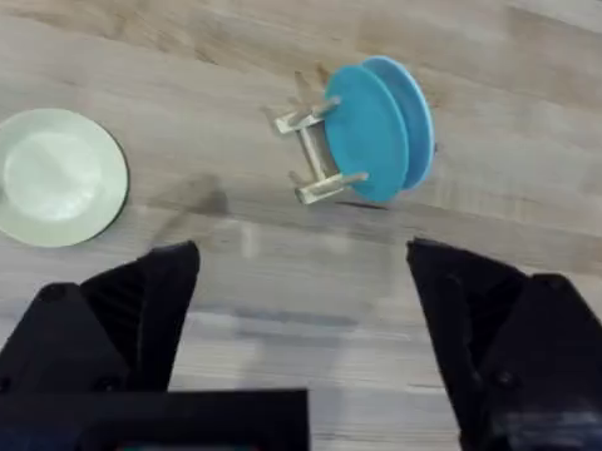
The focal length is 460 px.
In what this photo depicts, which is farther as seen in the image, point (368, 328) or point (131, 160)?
point (368, 328)

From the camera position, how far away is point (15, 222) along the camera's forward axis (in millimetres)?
371

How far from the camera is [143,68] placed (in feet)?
1.308

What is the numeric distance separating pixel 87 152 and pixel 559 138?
0.483 metres

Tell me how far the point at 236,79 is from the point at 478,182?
0.269 meters

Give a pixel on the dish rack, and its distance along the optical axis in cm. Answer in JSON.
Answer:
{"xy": [319, 154], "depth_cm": 43.4}

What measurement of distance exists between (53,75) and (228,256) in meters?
0.212

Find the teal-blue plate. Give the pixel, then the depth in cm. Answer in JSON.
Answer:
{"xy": [381, 129], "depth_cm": 34.9}

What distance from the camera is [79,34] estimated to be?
386 millimetres

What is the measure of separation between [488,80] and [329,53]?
177 mm

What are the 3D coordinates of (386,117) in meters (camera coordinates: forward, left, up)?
(0.337, -0.063, 0.080)

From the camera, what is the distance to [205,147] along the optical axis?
41.3cm

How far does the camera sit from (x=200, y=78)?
1.346 feet

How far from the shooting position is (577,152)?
51.3 centimetres

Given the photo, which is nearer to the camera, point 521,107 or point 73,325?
point 73,325

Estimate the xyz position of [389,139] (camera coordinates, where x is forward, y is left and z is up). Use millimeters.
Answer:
(344, -66, 65)

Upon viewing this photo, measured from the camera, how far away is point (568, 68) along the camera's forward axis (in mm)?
508

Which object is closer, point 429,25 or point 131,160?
point 131,160

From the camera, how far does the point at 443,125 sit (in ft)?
1.546
